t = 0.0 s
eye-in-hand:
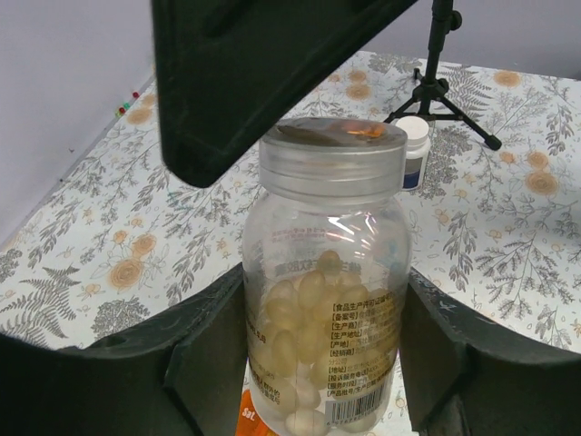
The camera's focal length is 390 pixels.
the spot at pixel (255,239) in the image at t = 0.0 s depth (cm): 10.9
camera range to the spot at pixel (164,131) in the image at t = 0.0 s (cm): 8.9
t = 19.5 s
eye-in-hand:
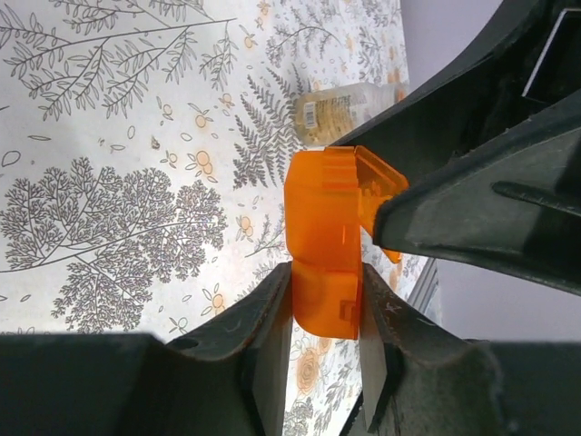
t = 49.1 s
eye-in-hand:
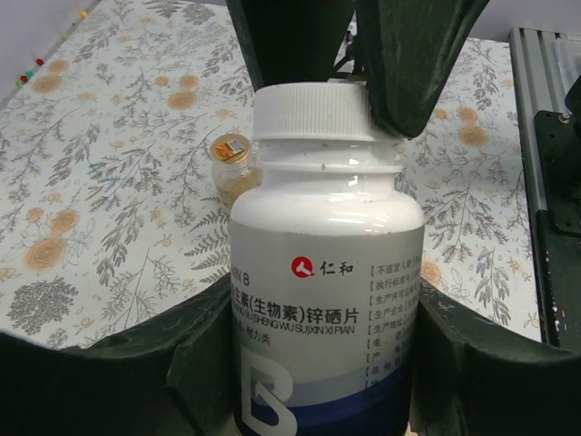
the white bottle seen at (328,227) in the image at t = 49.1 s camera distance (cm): 8.2
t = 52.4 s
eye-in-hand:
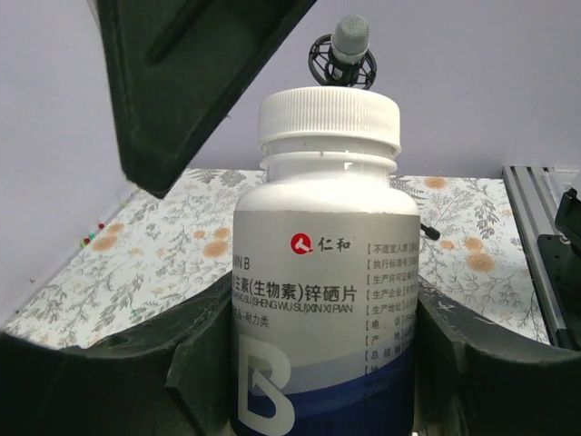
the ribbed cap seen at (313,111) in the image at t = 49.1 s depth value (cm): 8.4
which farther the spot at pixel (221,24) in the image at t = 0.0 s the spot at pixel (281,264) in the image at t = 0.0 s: spot at pixel (281,264) in the image at t = 0.0 s
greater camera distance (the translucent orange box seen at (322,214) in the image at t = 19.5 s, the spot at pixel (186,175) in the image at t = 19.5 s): spot at pixel (186,175) in the image at t = 19.5 s
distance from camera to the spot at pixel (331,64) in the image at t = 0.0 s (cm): 8.7
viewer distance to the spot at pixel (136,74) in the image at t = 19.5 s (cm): 22.4
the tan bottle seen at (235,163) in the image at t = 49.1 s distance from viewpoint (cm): 37.7
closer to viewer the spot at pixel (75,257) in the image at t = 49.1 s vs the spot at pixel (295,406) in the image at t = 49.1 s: spot at pixel (295,406) in the image at t = 49.1 s
